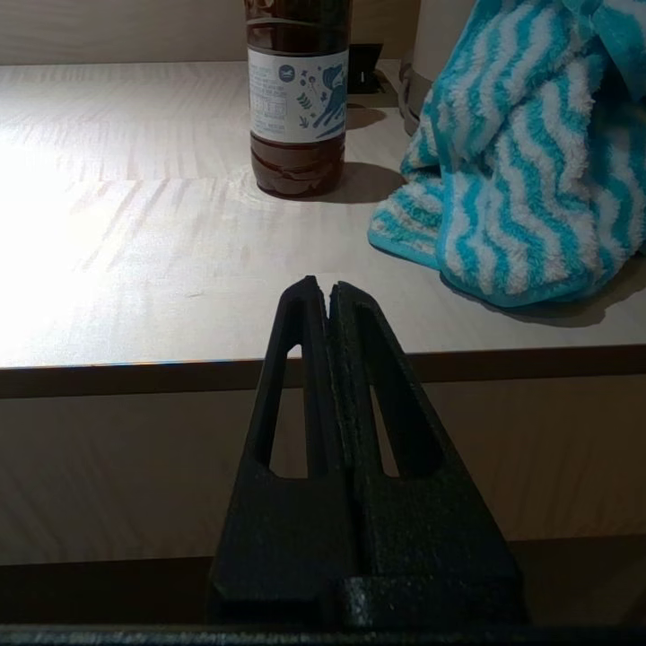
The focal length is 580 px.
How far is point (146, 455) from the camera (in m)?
0.31
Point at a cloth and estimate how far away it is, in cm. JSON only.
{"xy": [564, 180], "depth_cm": 28.3}
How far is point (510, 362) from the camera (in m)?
0.28
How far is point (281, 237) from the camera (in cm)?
36.4
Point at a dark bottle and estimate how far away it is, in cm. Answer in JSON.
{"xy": [297, 28], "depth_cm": 33.8}
